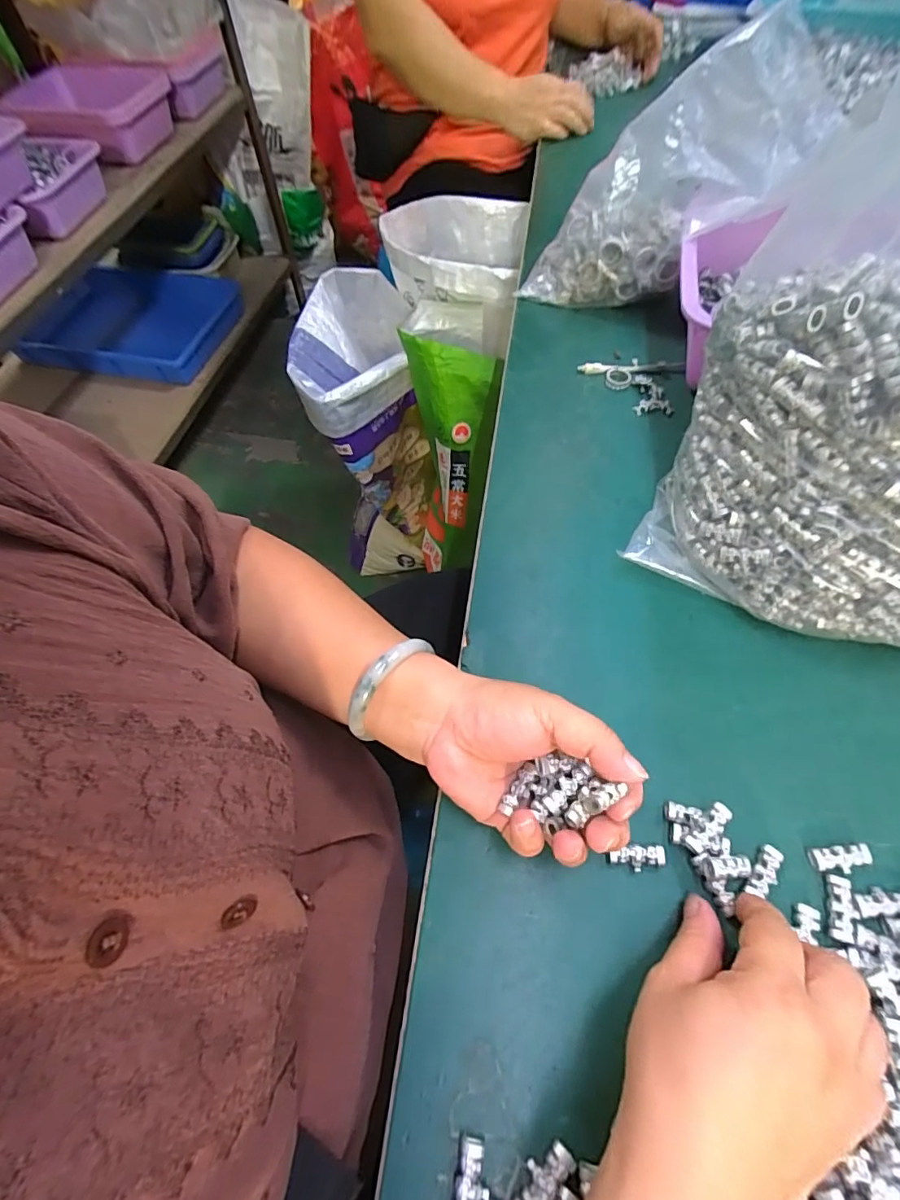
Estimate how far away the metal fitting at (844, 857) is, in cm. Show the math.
Edges: (810, 862), (872, 858)
Physical size: about 3.4 cm
Size in the image = sqrt((872 - 810)^2 + (862 - 858)^2) = 62 px
Focal length: about 490 px
Distance from the camera = focal length * physical size / size in the image = 490 * 3.4 / 62 = 26.9 cm
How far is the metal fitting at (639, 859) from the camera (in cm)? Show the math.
Edges: (606, 856), (666, 859)
Physical size: about 3.3 cm
Size in the image = sqrt((666 - 606)^2 + (859 - 856)^2) = 60 px
Distance from the camera = focal length * physical size / size in the image = 490 * 3.3 / 60 = 26.9 cm
